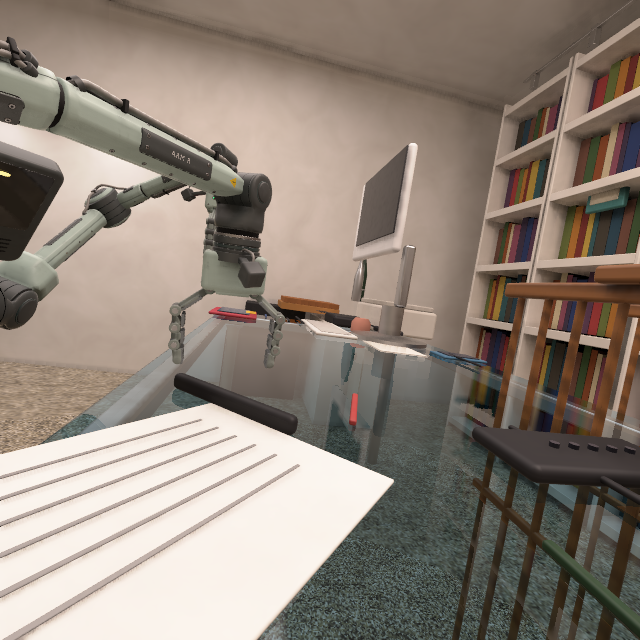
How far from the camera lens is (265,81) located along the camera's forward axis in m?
3.003

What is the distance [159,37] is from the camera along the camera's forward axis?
283.1 centimetres

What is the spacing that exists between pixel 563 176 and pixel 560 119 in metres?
0.358

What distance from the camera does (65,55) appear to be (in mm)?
2731

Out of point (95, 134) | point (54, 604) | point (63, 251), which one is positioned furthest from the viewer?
point (63, 251)

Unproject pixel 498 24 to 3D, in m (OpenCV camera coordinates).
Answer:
(1.231, -2.037, 2.418)

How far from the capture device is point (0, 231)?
0.510m

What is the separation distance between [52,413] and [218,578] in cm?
245.6

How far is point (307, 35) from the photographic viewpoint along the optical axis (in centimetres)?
279.6

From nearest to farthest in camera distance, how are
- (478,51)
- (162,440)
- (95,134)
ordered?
1. (95,134)
2. (162,440)
3. (478,51)

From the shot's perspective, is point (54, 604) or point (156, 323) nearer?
point (54, 604)

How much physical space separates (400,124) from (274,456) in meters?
3.577

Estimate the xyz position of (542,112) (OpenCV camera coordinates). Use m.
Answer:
(1.618, -1.509, 2.550)

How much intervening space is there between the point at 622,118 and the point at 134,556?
277.8 cm

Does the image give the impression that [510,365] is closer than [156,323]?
Yes

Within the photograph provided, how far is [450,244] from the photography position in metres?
3.452

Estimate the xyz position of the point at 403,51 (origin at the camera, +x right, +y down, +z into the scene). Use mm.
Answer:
(670, -2153, 2812)

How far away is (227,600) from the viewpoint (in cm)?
18.5

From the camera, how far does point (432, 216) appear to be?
133.45 inches

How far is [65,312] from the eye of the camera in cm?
291.6

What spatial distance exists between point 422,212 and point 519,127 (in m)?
0.972

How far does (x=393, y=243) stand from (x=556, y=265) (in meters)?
1.199

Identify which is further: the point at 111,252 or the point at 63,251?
the point at 111,252
